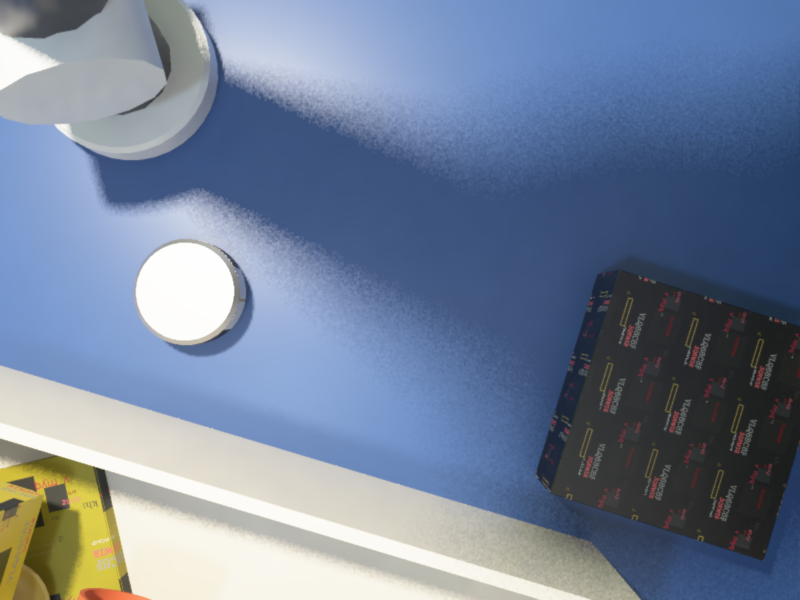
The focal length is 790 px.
Report the depth value at the box at 678,413. Use mm. Roughly is fine.
=> ~593 millimeters
How wide does the hand have to open to take the can, in mm? Roughly is fine.
=> ~88 millimeters
